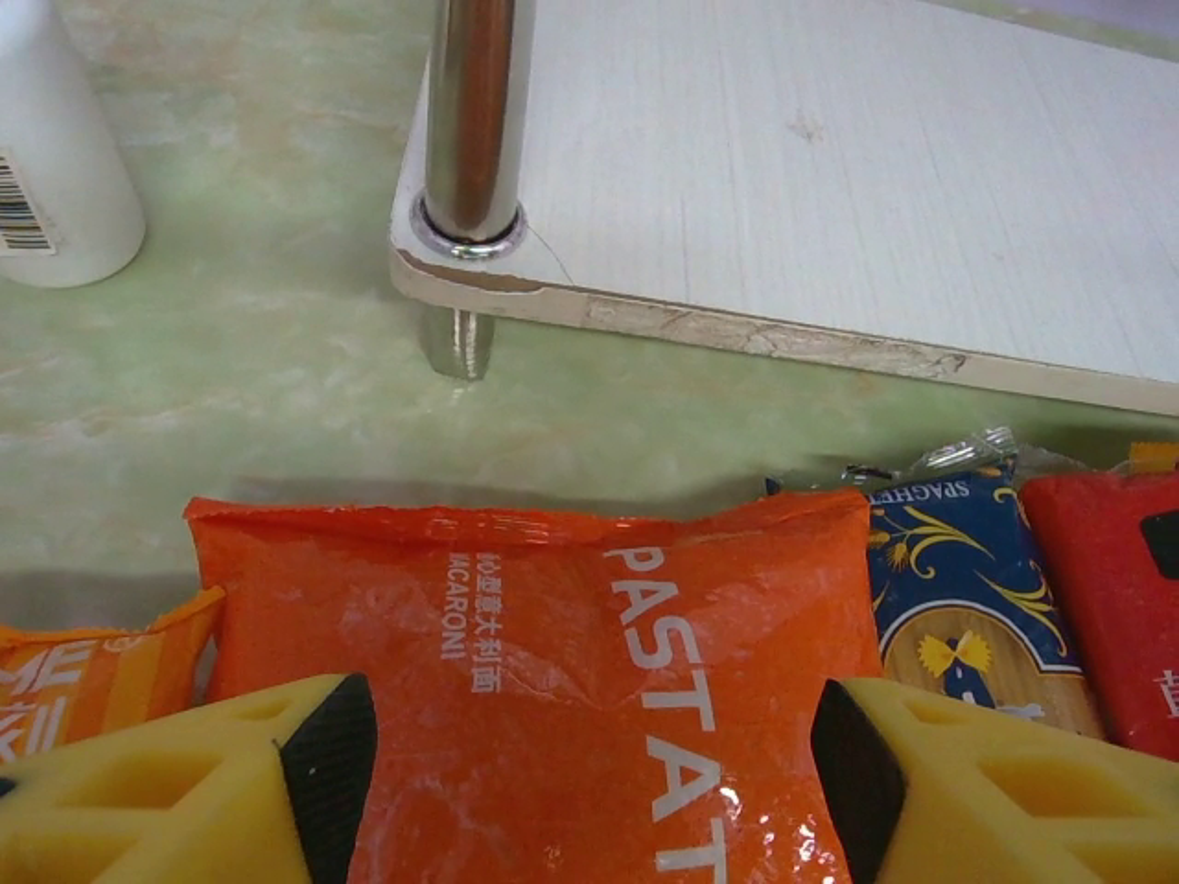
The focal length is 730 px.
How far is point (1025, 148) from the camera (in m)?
0.278
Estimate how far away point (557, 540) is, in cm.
20.2
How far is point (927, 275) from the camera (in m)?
0.230
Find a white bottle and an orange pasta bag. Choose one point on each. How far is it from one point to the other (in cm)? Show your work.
White bottle: pixel (70, 212), depth ≈ 21.3 cm
Orange pasta bag: pixel (599, 686), depth ≈ 15.3 cm
Gap across the image ≈ 19.7 cm
Depth gap = 21.3 - 15.3 = 6.0 cm
Straight-line distance = sqrt(gap across the image^2 + depth gap^2) = sqrt(19.7^2 + 6.0^2) = 20.6 cm
